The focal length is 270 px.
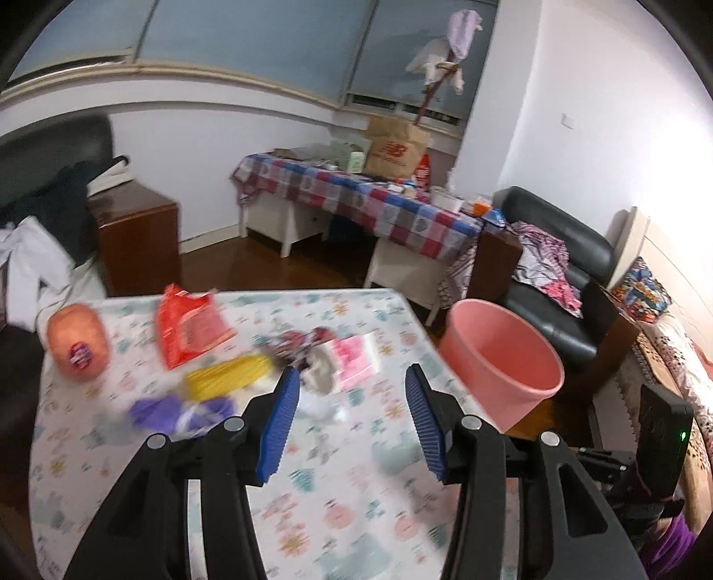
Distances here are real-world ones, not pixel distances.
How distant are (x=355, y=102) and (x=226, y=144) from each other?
1107 millimetres

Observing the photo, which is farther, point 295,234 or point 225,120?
point 295,234

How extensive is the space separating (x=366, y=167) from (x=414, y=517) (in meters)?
1.53

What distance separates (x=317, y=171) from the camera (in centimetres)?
119.1

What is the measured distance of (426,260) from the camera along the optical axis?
3.827ft

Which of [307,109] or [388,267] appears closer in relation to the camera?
[388,267]

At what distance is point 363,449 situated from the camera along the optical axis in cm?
23.0

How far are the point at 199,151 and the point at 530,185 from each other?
185.1 cm

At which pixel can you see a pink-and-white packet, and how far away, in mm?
(354, 357), 286 mm

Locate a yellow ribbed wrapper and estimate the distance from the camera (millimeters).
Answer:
(230, 377), 218 millimeters

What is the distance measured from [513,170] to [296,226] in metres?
1.35

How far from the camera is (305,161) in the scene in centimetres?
134.0

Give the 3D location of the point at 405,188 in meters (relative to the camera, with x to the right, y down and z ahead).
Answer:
(0.239, -0.536, 1.188)

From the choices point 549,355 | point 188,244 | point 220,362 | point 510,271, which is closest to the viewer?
point 220,362

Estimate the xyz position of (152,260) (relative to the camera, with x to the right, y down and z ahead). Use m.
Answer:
(-0.402, -0.084, 0.435)

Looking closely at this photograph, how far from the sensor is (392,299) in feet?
1.43

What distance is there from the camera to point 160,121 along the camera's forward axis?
0.76m

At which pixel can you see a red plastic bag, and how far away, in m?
(192, 330), 0.264 m

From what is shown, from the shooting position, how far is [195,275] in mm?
1165

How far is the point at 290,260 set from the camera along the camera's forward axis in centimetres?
150.5

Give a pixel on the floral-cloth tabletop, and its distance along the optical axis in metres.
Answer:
(357, 491), 0.192 metres
